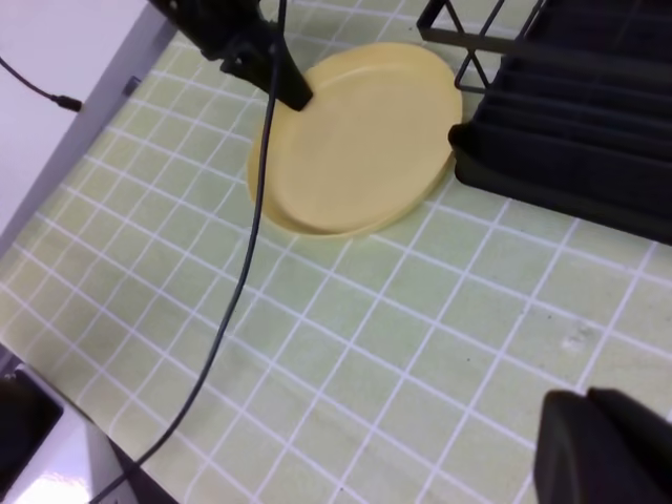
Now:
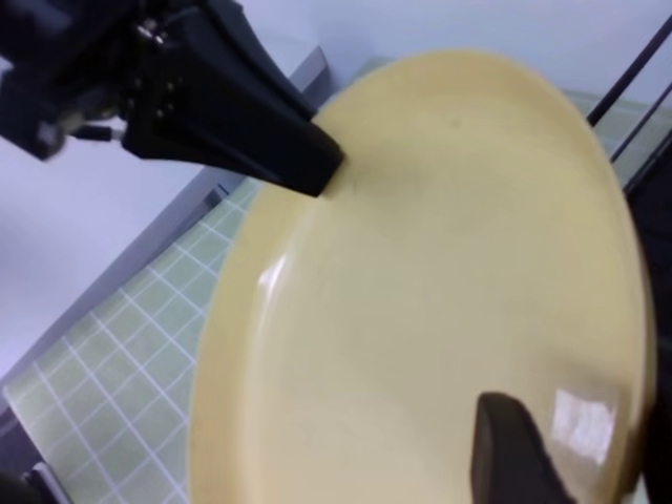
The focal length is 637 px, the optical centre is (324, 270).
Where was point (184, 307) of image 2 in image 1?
[154, 156]
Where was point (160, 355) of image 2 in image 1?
[141, 207]
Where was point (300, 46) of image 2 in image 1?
out of view
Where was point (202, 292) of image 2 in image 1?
[169, 137]
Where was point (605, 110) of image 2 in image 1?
out of view
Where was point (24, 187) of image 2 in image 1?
out of view
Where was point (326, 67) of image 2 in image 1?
out of view
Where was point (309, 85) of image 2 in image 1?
out of view
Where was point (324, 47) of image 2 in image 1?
out of view
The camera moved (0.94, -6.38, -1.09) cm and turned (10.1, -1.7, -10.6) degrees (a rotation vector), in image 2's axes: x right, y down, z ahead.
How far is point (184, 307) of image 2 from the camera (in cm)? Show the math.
Same point in image 1: (154, 156)
Lens distortion: small
Without the rotation = (154, 156) rotated by (-10.1, 1.7, 10.6) degrees = (190, 243)
Parallax in y = 243 - 307 = -64 px
Pixels from centre = 243 - 270 = -27 px
Depth = (focal length * move down - pixels from centre * move ahead) / parallax = (637 * (-6.38) - (-27) * (-1.09)) / (-64) = (-4064.06 - 29.43) / (-64) = -4093.49 / (-64) = 64.0 cm
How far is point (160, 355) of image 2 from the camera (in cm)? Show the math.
Same point in image 1: (141, 207)
Lens distortion: small
Without the rotation = (141, 207) rotated by (-10.1, 1.7, 10.6) degrees = (166, 289)
Parallax in y = 289 - 355 = -66 px
Pixels from centre = 289 - 270 = 19 px
Depth = (focal length * move down - pixels from centre * move ahead) / parallax = (637 * (-6.38) - 19 * (-1.09)) / (-66) = (-4064.06 - (-20.71)) / (-66) = -4043.35 / (-66) = 61.3 cm
